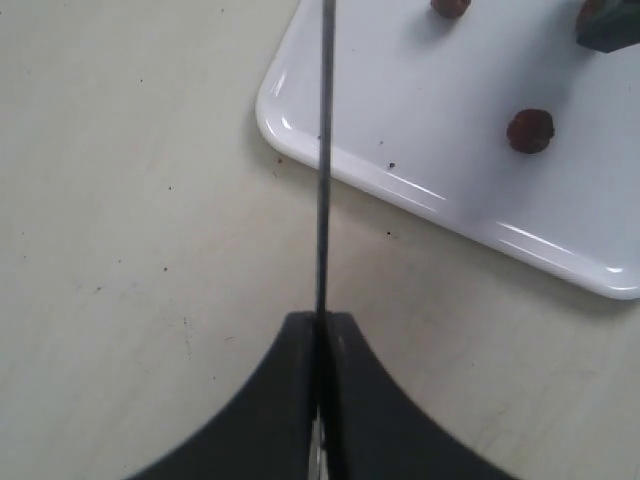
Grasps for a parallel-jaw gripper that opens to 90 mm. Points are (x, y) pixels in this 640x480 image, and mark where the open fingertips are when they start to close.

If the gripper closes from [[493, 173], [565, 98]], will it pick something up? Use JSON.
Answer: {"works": false, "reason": "blocked"}

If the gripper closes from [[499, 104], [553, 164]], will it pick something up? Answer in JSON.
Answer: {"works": true}

